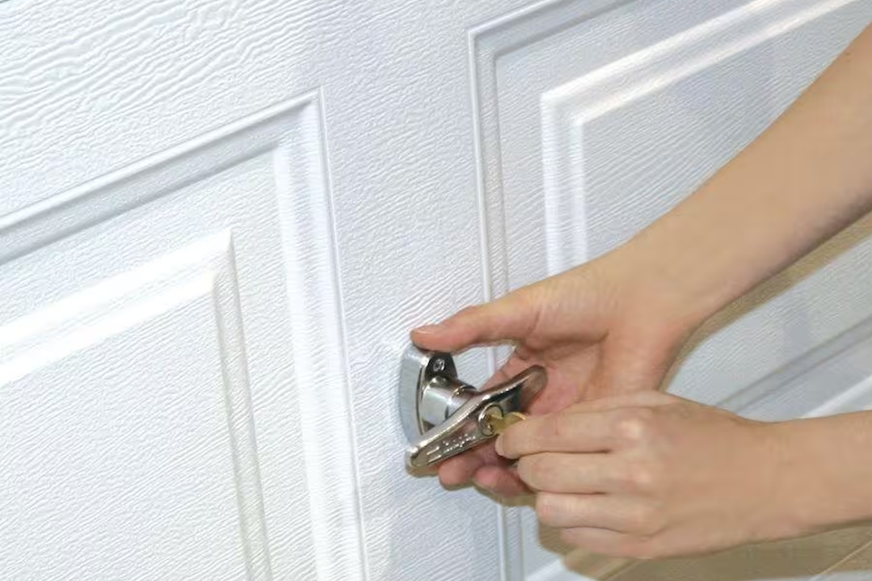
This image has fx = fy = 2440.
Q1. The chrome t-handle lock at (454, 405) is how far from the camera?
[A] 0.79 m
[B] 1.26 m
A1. [B] 1.26 m

